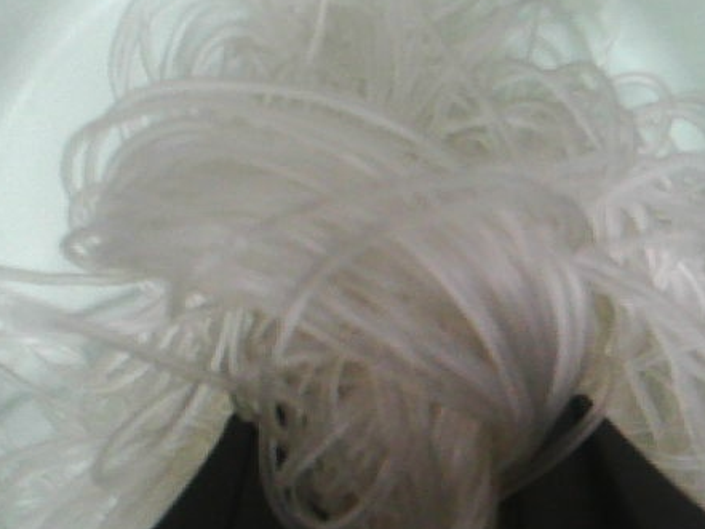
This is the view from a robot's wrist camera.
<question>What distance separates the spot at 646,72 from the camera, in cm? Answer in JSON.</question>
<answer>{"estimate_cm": 17}</answer>
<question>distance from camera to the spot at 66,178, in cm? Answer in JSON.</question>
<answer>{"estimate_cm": 17}</answer>
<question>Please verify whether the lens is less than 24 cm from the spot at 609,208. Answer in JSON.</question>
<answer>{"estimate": true}</answer>
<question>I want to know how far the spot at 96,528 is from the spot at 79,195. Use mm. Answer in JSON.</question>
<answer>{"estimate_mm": 68}</answer>
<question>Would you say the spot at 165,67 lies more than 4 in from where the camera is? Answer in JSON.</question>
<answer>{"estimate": true}</answer>
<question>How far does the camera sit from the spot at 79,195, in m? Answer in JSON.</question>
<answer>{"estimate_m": 0.17}</answer>
